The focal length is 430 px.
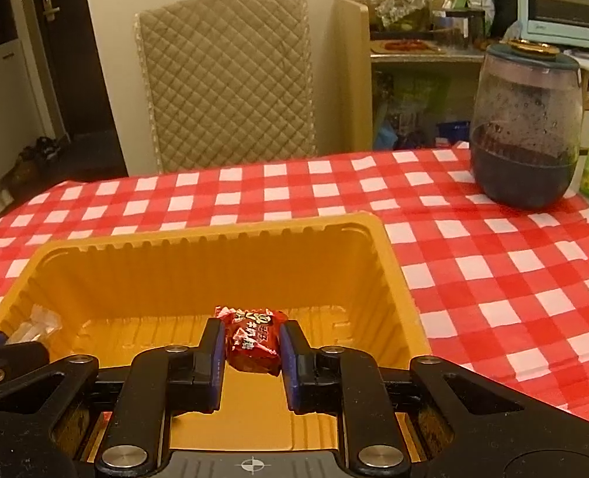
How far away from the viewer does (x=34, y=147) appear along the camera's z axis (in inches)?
99.08

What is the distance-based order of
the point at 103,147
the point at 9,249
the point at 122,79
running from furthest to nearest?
the point at 103,147
the point at 122,79
the point at 9,249

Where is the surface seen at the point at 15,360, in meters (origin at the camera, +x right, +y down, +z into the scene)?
(-0.113, 0.051, 0.147)

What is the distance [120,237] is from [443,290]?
0.256 m

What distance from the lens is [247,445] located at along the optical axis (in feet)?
0.773

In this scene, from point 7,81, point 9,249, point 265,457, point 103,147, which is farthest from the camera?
point 103,147

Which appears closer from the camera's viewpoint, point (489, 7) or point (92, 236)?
point (92, 236)

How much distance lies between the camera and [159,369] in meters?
0.084

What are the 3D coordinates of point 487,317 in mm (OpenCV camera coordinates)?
(146, 60, 303)

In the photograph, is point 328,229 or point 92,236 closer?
point 328,229

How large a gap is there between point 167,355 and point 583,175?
51.5cm

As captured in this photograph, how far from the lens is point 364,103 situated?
941mm

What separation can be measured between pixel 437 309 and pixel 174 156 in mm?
924

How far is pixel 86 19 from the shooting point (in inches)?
95.43

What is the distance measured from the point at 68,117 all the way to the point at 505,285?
3.240 metres

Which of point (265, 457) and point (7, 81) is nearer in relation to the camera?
point (265, 457)

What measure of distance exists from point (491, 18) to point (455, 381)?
1174 mm

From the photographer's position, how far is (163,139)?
106.9 centimetres

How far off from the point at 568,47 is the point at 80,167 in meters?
2.614

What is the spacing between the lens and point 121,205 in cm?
48.8

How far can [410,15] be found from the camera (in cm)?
94.9

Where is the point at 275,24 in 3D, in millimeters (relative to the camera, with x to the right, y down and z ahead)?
(-37, -516, 960)

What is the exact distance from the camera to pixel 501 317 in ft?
0.993
